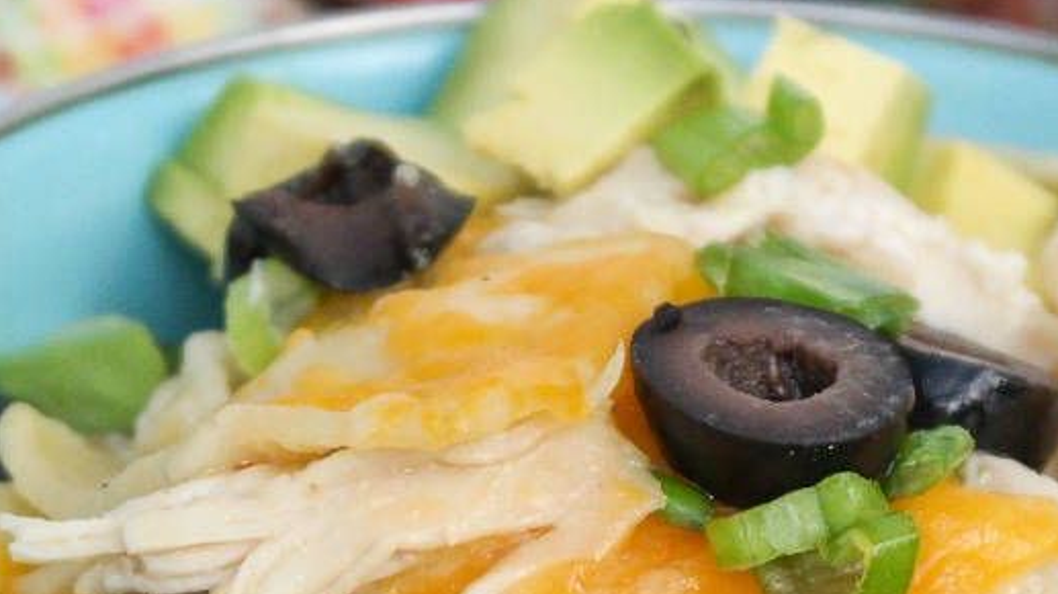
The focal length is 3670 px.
required jaw opening for the black olive slice located at (768, 394): 2.2 cm
the green avocado cube located at (285, 148) - width: 2.0 cm
the green avocado cube located at (285, 148) camera range: 36.5 cm
